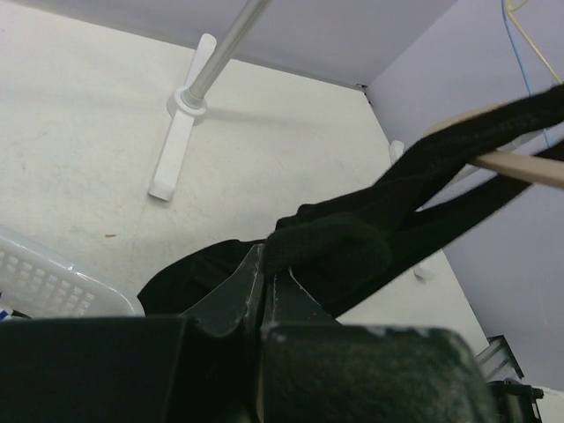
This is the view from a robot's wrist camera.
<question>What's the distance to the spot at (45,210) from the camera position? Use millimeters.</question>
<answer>About 379 mm.</answer>
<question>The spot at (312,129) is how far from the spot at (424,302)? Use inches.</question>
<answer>About 16.6 in.</answer>
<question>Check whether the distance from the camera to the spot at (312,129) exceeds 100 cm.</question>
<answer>No.</answer>
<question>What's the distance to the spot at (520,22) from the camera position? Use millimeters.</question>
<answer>About 718 mm.</answer>
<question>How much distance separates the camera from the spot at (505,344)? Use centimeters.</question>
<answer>About 77.8 cm.</answer>
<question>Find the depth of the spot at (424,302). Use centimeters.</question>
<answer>About 68.7 cm.</answer>
